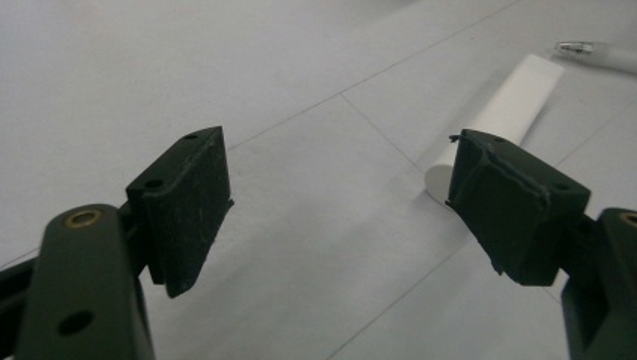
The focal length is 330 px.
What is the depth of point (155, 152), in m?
0.148
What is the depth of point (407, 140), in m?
0.154
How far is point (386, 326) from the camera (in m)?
0.111
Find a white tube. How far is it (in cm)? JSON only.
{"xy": [505, 117], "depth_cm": 13.4}
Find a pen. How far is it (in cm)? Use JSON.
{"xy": [600, 54], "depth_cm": 17.8}
